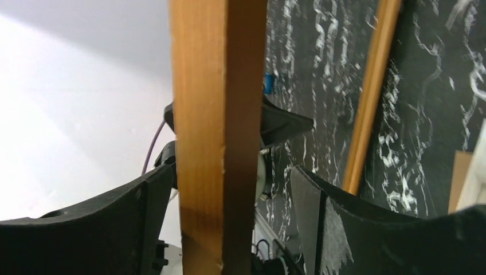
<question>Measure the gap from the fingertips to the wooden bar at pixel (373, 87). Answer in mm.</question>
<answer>265 millimeters</answer>
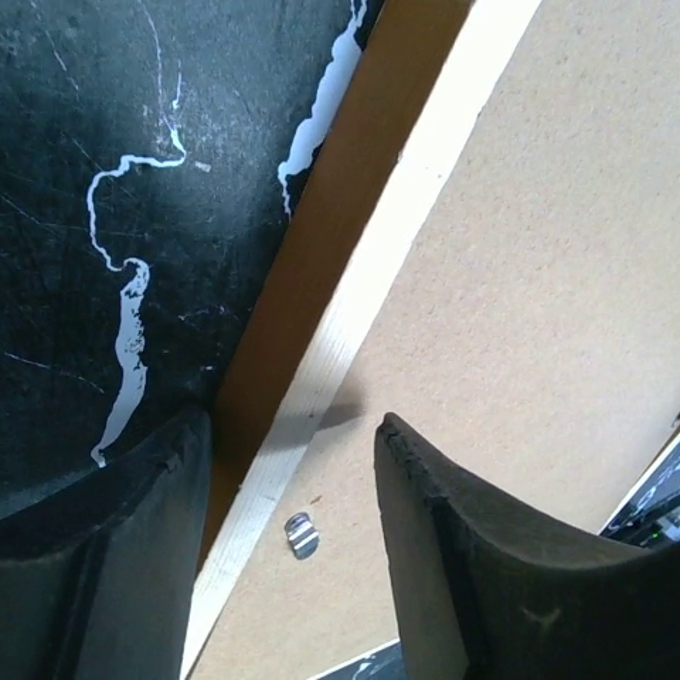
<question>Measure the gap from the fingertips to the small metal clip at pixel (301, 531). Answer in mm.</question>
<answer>51 millimeters</answer>
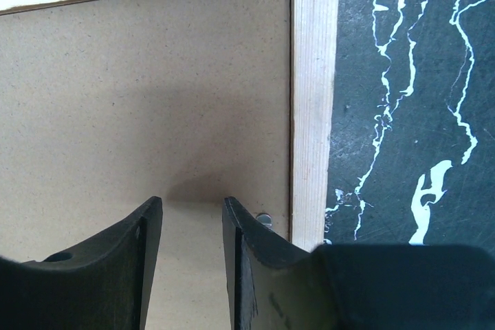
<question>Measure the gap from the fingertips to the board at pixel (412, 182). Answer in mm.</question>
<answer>109 millimeters</answer>
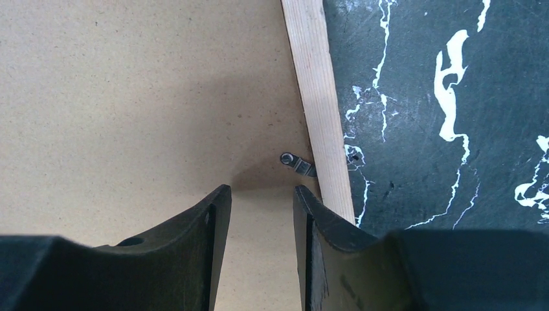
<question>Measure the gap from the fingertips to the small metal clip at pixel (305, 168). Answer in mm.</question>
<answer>27 millimeters</answer>
